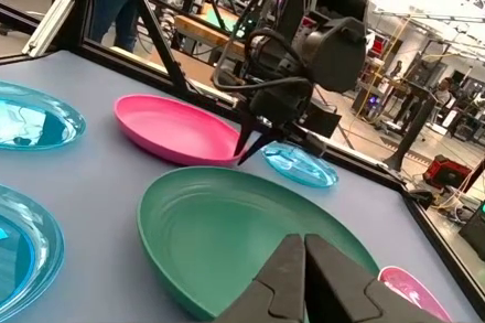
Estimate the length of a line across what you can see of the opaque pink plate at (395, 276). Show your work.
Actual span ≈ 7.9 cm
Edges: (382, 269), (446, 312)
Span in pixels = sqrt((446 - 382)^2 + (312 - 269)^2) = 77 px
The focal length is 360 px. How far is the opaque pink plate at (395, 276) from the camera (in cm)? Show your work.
Distance from the camera = focal length * actual span / span in pixels = 360 * 7.9 / 77 = 36.9 cm
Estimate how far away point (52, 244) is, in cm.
27.1
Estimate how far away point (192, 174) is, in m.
0.40
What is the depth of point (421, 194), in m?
0.76
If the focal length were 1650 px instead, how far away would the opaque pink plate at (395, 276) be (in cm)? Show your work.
Distance from the camera = focal length * actual span / span in pixels = 1650 * 7.9 / 77 = 169.3 cm
